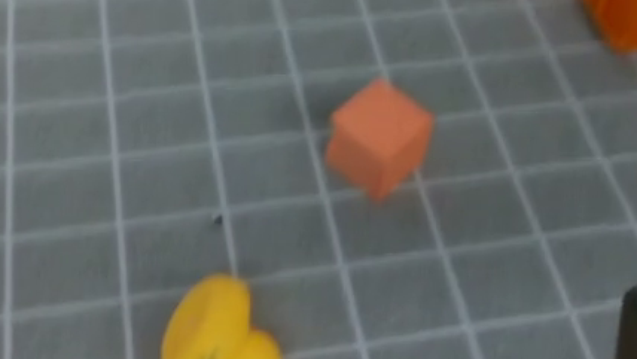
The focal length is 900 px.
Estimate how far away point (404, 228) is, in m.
0.45
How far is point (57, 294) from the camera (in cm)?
41.2
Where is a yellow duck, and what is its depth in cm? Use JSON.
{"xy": [212, 349], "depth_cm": 35.8}
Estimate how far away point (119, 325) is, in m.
0.41
